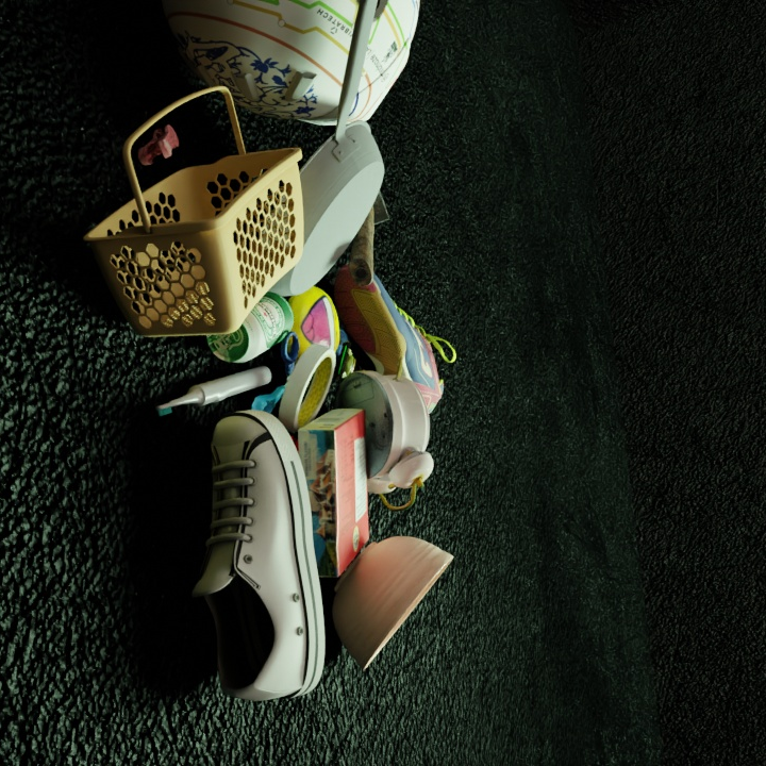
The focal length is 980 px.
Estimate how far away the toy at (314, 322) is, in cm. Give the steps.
Edge pixels: (315, 286), (326, 346)
Actual size parallel to the image plane ≈ 6.7 cm
Apparent size = √((326 − 315)² + (346 − 286)²) = 61 px
Distance = focal length × actual size ÷ apparent size = 980 × 6.7 ÷ 61 = 107.6 cm
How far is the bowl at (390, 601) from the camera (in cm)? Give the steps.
Edge pixels: (436, 545), (349, 653)
Actual size parallel to the image plane ≈ 14.4 cm
Apparent size = √((436 − 349)² + (653 − 545)²) = 139 px
Distance = focal length × actual size ÷ apparent size = 980 × 14.4 ÷ 139 = 101.5 cm
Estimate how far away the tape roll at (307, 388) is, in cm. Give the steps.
Edge pixels: (324, 345), (289, 431)
Actual size parallel to the image plane ≈ 9.4 cm
Apparent size = √((324 − 289)² + (431 − 345)²) = 93 px
Distance = focal length × actual size ÷ apparent size = 980 × 9.4 ÷ 93 = 99.1 cm
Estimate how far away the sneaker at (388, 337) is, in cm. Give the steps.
Edge pixels: (337, 272), (441, 399)
Actual size parallel to the image plane ≈ 20.2 cm
Apparent size = √((441 − 337)² + (399 − 272)²) = 164 px
Distance = focal length × actual size ÷ apparent size = 980 × 20.2 ÷ 164 = 120.7 cm
